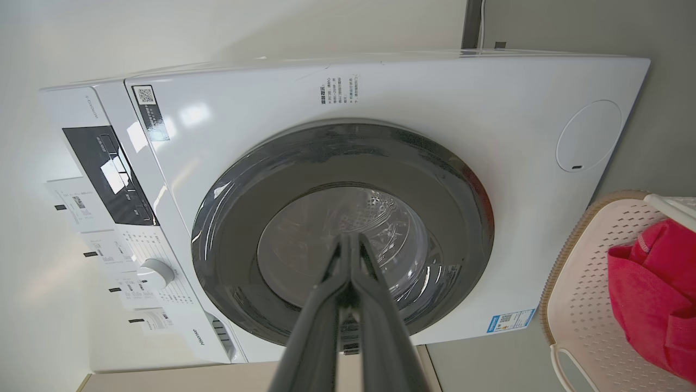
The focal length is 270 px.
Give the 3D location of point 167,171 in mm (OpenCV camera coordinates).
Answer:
(-250, -35, 366)

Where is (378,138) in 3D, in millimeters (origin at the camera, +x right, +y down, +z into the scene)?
(35, -68, 310)

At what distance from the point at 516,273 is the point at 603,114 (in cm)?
29.9

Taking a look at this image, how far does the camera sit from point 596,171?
1.278 feet

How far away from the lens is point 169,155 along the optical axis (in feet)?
1.17

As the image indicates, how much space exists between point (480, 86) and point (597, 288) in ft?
1.11

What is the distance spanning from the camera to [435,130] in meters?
0.35

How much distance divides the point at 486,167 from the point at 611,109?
7.03 inches

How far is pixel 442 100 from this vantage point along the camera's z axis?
0.33 meters

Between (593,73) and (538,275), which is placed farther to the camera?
(538,275)

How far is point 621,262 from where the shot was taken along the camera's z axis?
0.33 metres

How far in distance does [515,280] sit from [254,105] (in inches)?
21.64

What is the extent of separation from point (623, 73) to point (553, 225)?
0.781 ft

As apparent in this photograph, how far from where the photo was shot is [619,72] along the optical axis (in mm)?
318

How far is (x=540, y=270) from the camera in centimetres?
49.8

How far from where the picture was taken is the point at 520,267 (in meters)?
0.49

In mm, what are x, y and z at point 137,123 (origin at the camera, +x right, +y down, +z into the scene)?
(-268, -94, 331)

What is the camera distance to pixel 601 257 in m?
0.36

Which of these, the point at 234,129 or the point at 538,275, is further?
the point at 538,275

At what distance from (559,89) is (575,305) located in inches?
12.42
